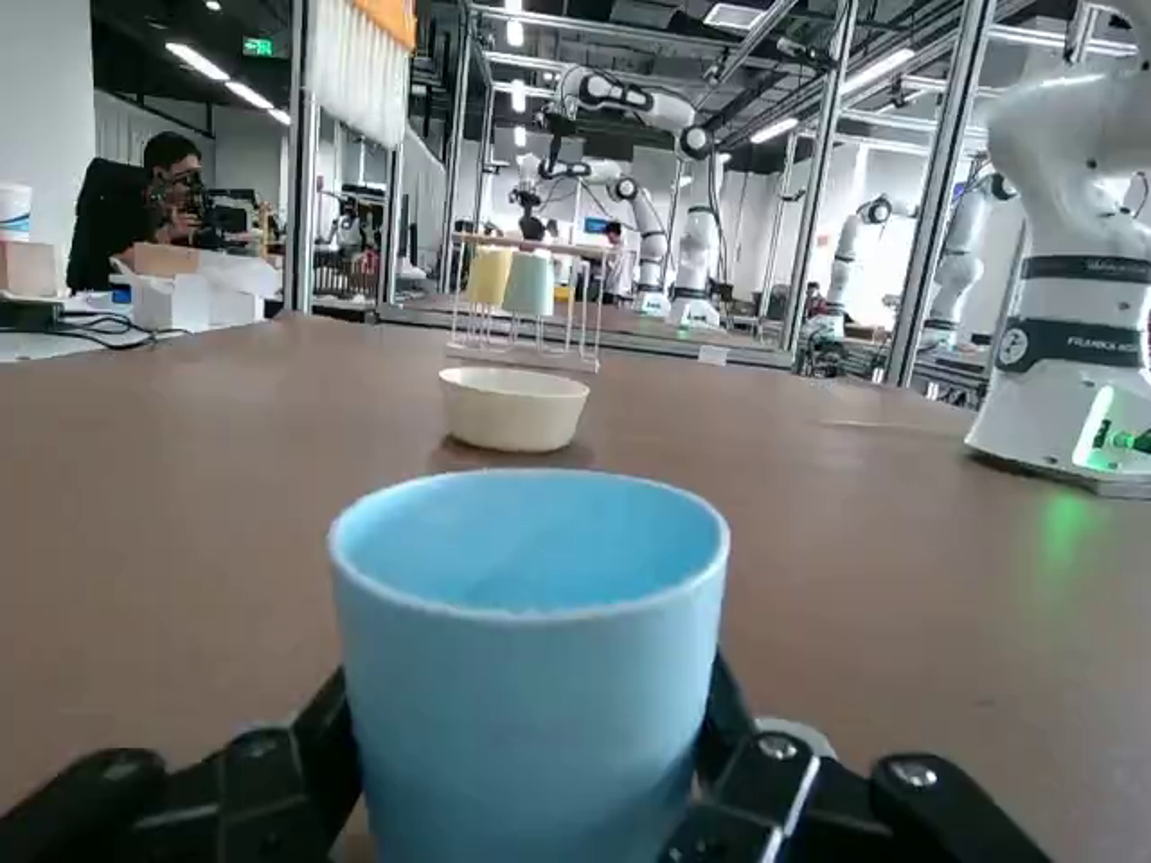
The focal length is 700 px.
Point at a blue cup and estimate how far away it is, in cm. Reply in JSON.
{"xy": [524, 703], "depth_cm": 9.8}
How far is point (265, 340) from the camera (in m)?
0.933
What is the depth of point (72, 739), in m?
0.177
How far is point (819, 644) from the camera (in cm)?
28.1
